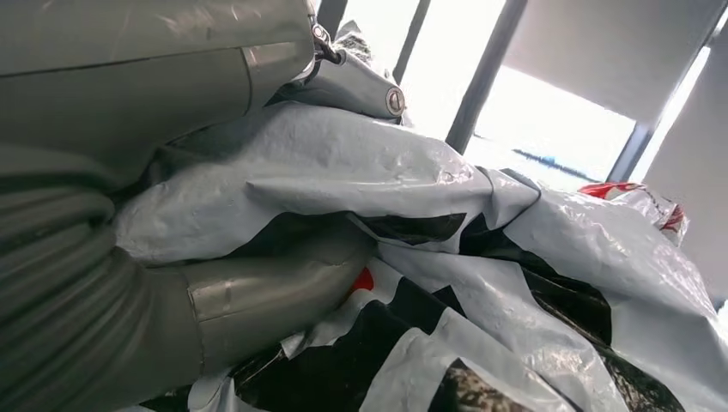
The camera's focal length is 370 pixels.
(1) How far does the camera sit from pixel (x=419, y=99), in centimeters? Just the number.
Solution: 219.6
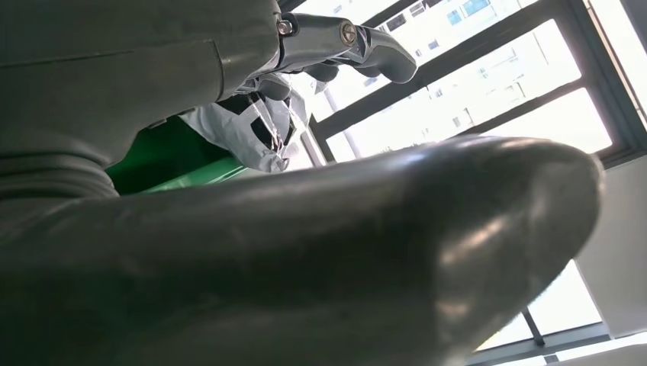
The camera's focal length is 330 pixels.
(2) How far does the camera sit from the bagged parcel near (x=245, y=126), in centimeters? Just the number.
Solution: 30.8
